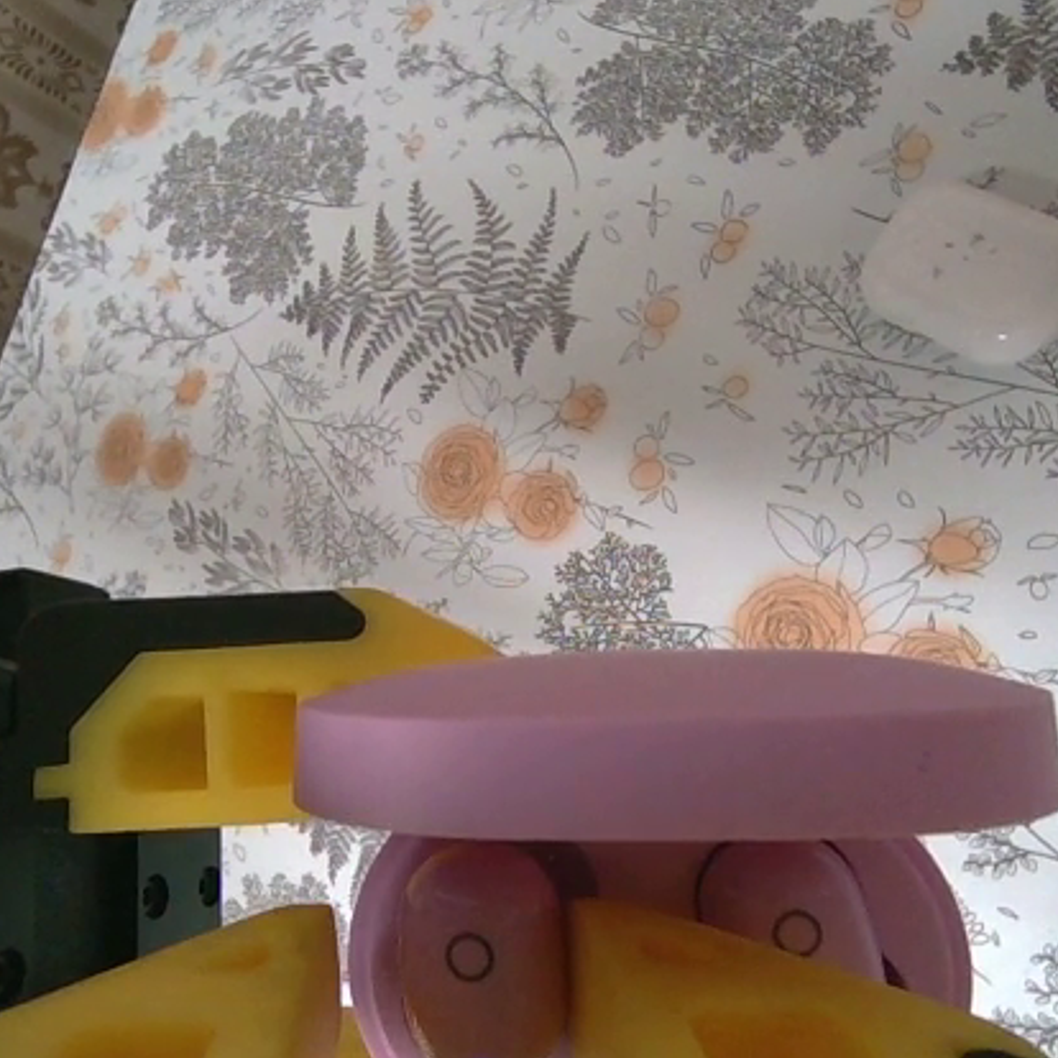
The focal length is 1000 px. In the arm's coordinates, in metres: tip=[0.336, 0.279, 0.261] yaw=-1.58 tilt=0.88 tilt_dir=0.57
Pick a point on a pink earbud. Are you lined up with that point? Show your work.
Pink earbud: at (466, 936)
Spot straight below the gripper: (452, 946)
Gap right in the picture ≈ 0.006 m
Gap up in the picture ≈ 0.002 m
Picture right, in the arm's axes = (cos(yaw), sin(yaw)) = (cos(-1.58), sin(-1.58)) = (-0.009, -1.000)
Picture up, in the arm's axes = (-sin(yaw), cos(yaw)) = (1.000, -0.009)
Move = gap right × picture right + gap up × picture up = 0.006 × (-0.009, -1.000) + 0.002 × (1.000, -0.009) = (0.002, -0.006) m
Target = tip + move = (0.336, 0.279) + (0.002, -0.006) = (0.338, 0.273) m
Length of the move = √(0.002² + (-0.006)²) = 0.006 m
Lined up (within 0.02 m)? 0.006 < 0.02, so yes
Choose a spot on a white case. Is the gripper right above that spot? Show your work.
White case: at (982, 267)
Spot straight below the gripper: (452, 946)
Gap right in the picture ≈ 0.046 m
Gap up in the picture ≈ 0.166 m
Picture right, in the arm's axes = (cos(yaw), sin(yaw)) = (cos(-1.58), sin(-1.58)) = (-0.009, -1.000)
Picture up, in the arm's axes = (-sin(yaw), cos(yaw)) = (1.000, -0.009)
Move = gap right × picture right + gap up × picture up = 0.046 × (-0.009, -1.000) + 0.166 × (1.000, -0.009) = (0.166, -0.047) m
Target = tip + move = (0.336, 0.279) + (0.166, -0.047) = (0.502, 0.232) m
Length of the move = √(0.166² + (-0.047)²) = 0.173 m
Lined up (within 0.02 m)? 0.173 ≥ 0.02, so no
